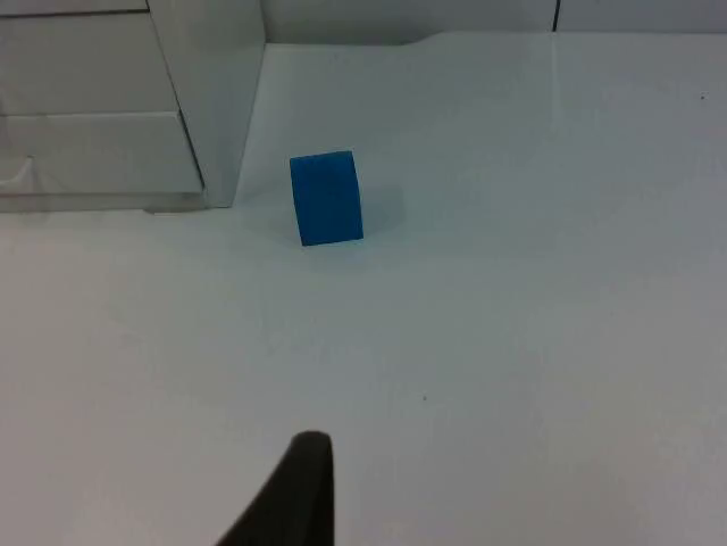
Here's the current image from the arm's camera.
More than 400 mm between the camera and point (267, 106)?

Yes

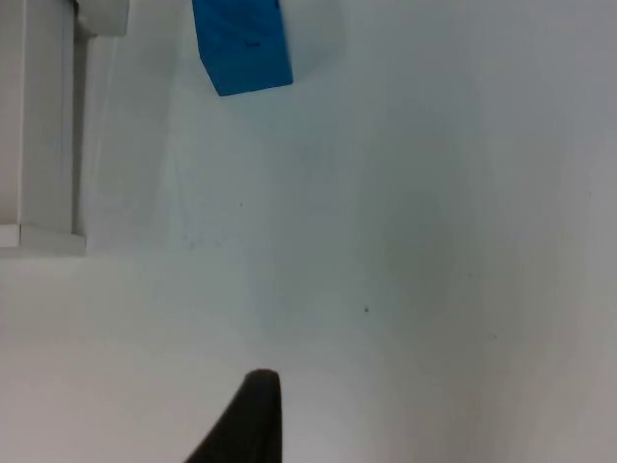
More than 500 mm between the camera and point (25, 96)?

No

